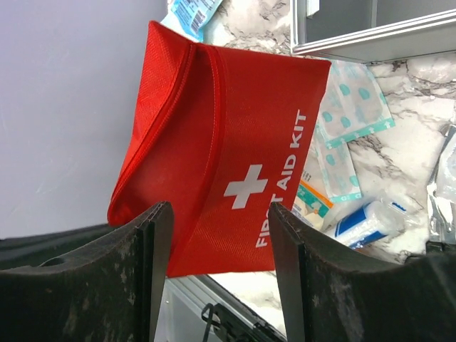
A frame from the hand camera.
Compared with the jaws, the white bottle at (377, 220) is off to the right.
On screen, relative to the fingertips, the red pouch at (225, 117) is higher.
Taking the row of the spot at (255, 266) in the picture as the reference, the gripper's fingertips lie above it.
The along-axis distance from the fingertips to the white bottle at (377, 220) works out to 1.7 in.
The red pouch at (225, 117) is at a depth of 6.3 in.
